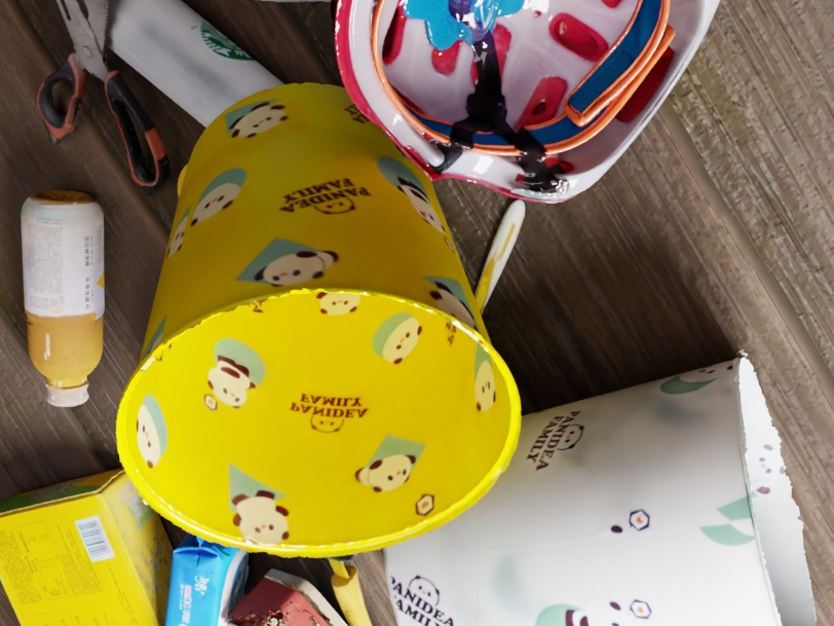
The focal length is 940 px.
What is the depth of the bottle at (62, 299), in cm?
83.2
